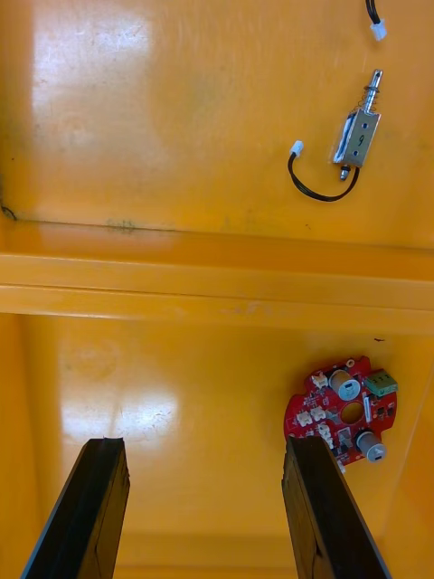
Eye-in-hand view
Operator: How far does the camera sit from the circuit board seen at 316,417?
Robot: 25.5 cm
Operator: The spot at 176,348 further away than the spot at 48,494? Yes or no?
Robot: No
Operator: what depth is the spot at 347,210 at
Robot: 22.7 cm
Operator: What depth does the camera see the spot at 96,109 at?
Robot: 20.6 cm
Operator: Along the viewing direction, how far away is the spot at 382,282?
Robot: 17.4 cm
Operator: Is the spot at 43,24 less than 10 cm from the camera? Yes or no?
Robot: No
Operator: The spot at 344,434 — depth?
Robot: 26.7 cm
